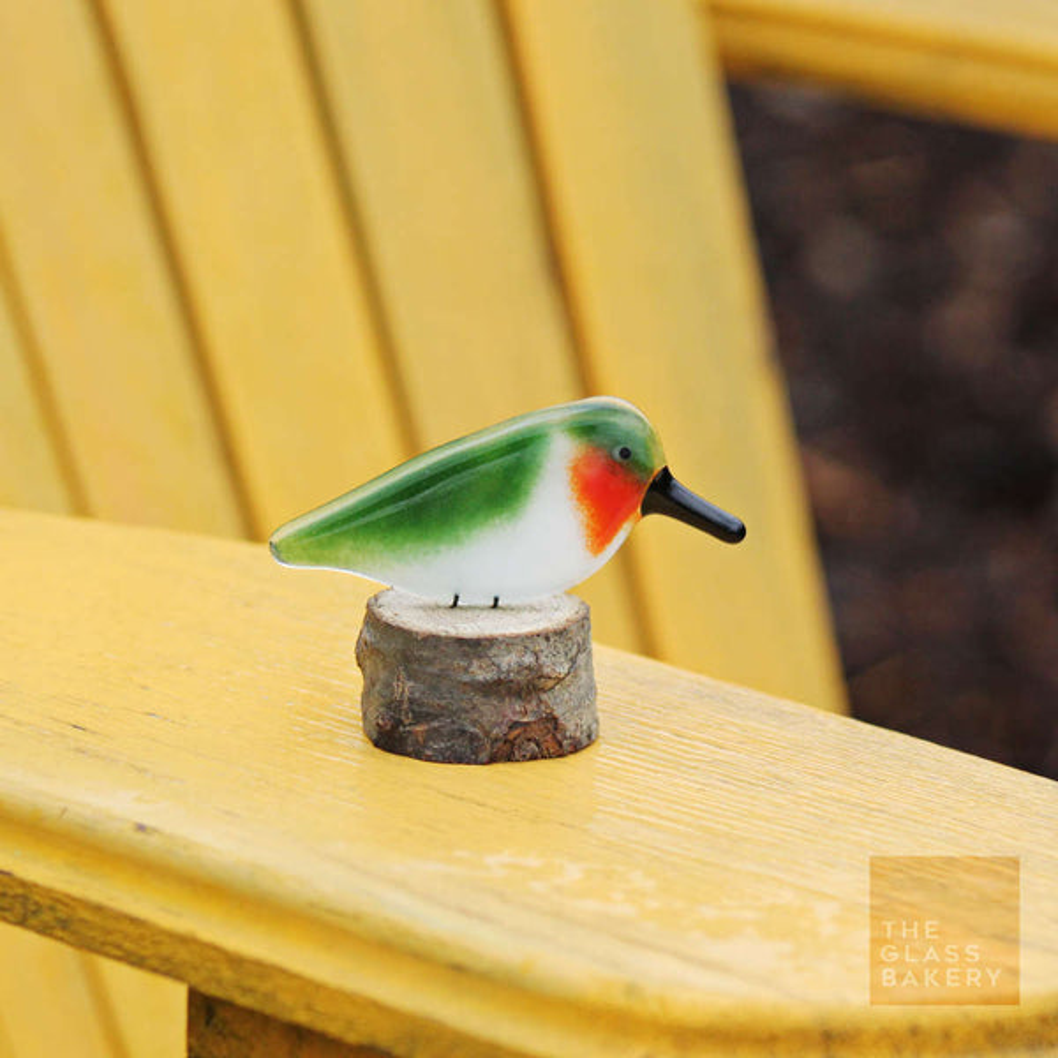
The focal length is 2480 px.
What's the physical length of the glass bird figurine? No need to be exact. 10 centimeters.
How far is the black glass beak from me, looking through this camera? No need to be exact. 55 centimeters.
